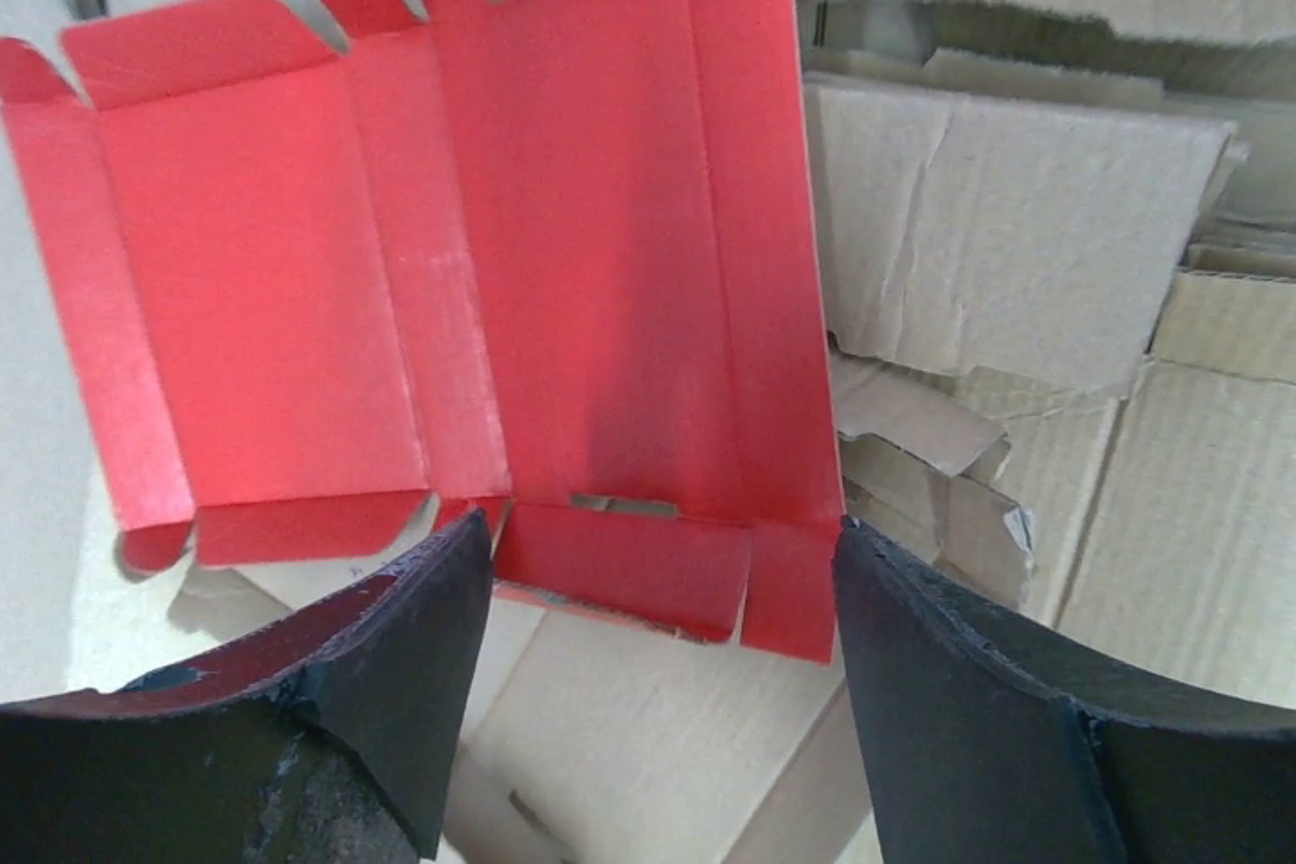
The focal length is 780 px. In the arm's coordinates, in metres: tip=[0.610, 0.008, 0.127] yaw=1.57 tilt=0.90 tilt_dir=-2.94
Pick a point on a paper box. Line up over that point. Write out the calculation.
Paper box: pixel (429, 252)
Going straight down, the gripper lands at: (694, 514)
Gap right in the picture ~ -0.073 m
Gap up in the picture ~ 0.064 m
Picture right, in the arm's axes = (cos(yaw), sin(yaw)) = (cos(1.57), sin(1.57)) = (0.001, 1.000)
Picture up, in the arm's axes = (-sin(yaw), cos(yaw)) = (-1.000, 0.001)
Move = gap right * picture right + gap up * picture up = -0.073 * (0.001, 1.000) + 0.064 * (-1.000, 0.001) = (-0.064, -0.073) m
Goal = tip + move = (0.610, 0.008) + (-0.064, -0.073) = (0.546, -0.065) m
Distance to move = sqrt((-0.064)**2 + (-0.073)**2) = 0.097 m
Lined up before moving (within 0.02 m)? 0.097 >= 0.02, so no
